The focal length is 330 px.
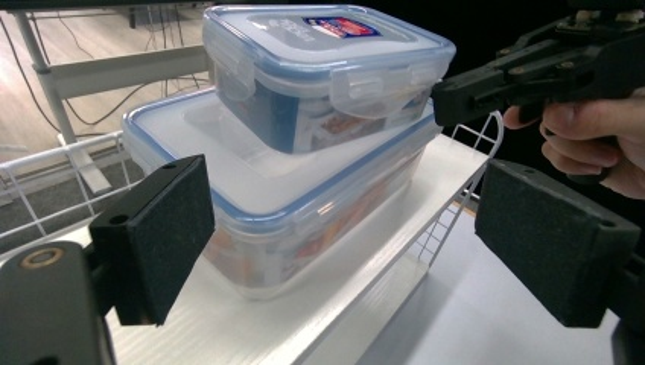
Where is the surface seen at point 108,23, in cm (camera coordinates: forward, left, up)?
(282.4, 184.6, 137.5)

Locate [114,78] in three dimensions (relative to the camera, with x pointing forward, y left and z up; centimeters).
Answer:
(137.3, 87.1, 43.8)

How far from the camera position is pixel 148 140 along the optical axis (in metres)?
0.17

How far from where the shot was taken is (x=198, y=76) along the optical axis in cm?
225.9

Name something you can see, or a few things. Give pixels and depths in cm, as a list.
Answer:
- small container [327,69]: 13.7 cm
- large container [280,206]: 14.2 cm

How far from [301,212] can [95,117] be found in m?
2.03

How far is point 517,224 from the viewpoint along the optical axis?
0.284ft

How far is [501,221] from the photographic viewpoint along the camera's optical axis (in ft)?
0.30

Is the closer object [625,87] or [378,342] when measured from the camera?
[625,87]

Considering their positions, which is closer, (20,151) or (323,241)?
(323,241)

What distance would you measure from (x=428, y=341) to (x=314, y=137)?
334 mm

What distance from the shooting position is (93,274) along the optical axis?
63 mm

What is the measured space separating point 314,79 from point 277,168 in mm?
48

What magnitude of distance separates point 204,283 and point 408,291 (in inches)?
12.03

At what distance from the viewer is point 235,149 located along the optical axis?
17.0 centimetres

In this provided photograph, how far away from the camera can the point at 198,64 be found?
1.66m

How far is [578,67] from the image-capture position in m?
0.17

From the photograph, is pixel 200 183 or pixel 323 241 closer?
pixel 200 183
